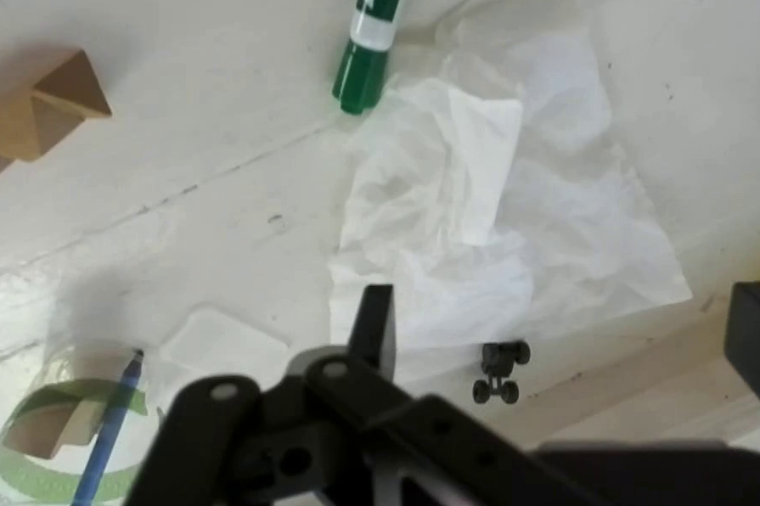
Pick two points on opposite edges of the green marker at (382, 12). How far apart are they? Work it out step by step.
Actual size ≈ 1.6 cm
Opposite edges: (355, 5), (397, 16)
Size in pixels = √((397 - 355)² + (16 - 5)²) = 43 px
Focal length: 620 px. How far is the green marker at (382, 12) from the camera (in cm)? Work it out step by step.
Distance = focal length · actual size / size in pixels = 620 · 1.6 / 43 = 23.1 cm
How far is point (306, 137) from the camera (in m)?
0.26
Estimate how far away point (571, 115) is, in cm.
28.9
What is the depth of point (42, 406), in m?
0.26
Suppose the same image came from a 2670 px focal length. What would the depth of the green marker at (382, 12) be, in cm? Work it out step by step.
Distance = focal length · actual size / size in pixels = 2670 · 1.6 / 43 = 99.3 cm
